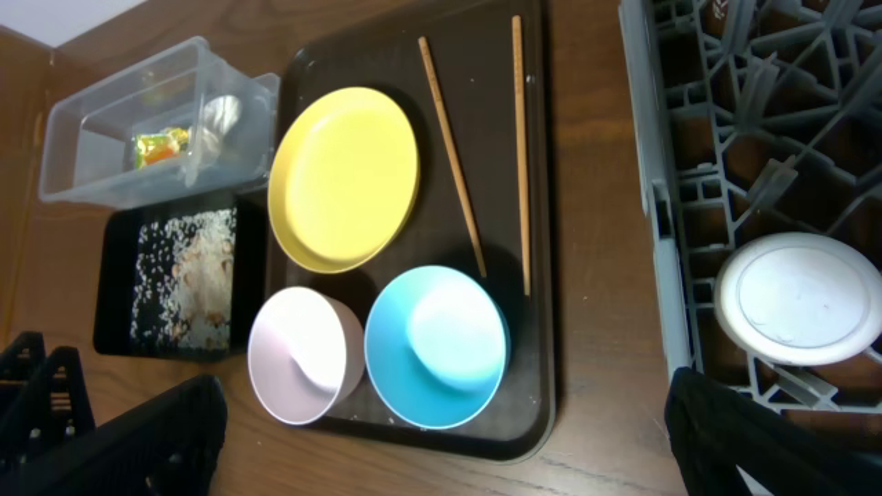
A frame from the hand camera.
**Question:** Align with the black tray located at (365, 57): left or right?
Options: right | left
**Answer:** left

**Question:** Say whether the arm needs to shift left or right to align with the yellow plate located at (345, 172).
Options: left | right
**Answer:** left

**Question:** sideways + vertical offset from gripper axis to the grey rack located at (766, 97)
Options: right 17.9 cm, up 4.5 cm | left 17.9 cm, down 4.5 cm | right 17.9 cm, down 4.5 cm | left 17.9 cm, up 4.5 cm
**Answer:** right 17.9 cm, up 4.5 cm

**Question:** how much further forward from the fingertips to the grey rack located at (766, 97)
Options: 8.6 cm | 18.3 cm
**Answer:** 18.3 cm

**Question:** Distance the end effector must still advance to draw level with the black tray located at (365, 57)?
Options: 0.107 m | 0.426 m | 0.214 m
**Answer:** 0.426 m

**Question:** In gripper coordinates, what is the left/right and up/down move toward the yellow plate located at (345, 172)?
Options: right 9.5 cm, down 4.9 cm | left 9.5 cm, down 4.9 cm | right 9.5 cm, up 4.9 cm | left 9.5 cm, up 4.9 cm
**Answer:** left 9.5 cm, down 4.9 cm

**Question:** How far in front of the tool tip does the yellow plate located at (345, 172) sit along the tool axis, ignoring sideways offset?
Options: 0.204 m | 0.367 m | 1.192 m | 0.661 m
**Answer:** 0.367 m

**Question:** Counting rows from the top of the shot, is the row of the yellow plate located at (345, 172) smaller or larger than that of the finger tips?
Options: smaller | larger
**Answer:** smaller

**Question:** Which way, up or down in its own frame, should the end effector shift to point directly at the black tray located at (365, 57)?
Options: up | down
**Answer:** up

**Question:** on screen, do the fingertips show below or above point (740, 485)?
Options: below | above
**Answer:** above

